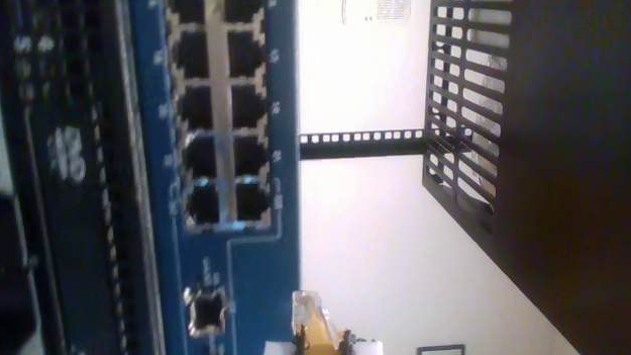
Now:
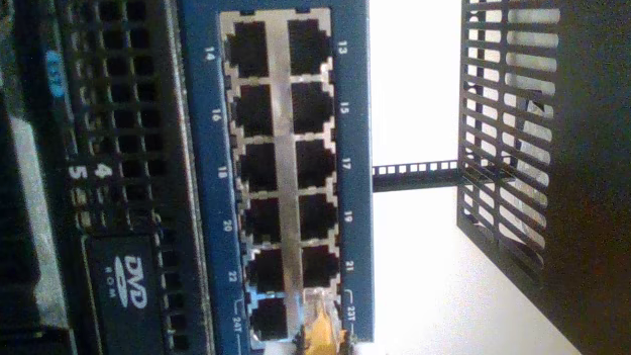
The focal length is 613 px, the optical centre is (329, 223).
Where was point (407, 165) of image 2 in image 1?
[383, 132]
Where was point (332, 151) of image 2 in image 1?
[259, 43]
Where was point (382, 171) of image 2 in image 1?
[358, 138]
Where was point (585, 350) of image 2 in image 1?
[527, 289]
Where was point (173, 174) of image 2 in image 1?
[108, 52]
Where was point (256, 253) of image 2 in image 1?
[190, 138]
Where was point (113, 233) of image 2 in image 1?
[54, 105]
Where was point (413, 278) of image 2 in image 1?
[395, 256]
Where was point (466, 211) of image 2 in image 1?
[432, 171]
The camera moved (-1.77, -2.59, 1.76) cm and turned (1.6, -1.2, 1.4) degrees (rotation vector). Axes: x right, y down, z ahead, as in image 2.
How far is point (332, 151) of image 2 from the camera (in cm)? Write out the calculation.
In image 1: (259, 43)
Lens distortion: small
With the camera's turn undone = (259, 43) rotated by (-1.6, 1.2, -1.4) degrees = (268, 63)
Shift in y = 63 - 151 = -88 px
Pixels from centre = 63 - 223 = -160 px
Depth = (focal length × move down - pixels from centre × move ahead) / shift = (613 × (-2.59) - (-160) × 1.76) / (-88) = (-1587.67 - (-281.6)) / (-88) = -1306.07 / (-88) = 14.8 cm
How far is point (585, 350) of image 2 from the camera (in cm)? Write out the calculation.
In image 1: (527, 289)
Lens distortion: small
With the camera's turn undone = (527, 289) rotated by (-1.6, 1.2, -1.4) degrees = (544, 302)
Shift in y = 302 - 350 = -48 px
Pixels from centre = 302 - 223 = 79 px
Depth = (focal length × move down - pixels from centre × move ahead) / shift = (613 × (-2.59) - 79 × 1.76) / (-48) = (-1587.67 - 139.04) / (-48) = -1726.71 / (-48) = 36.0 cm
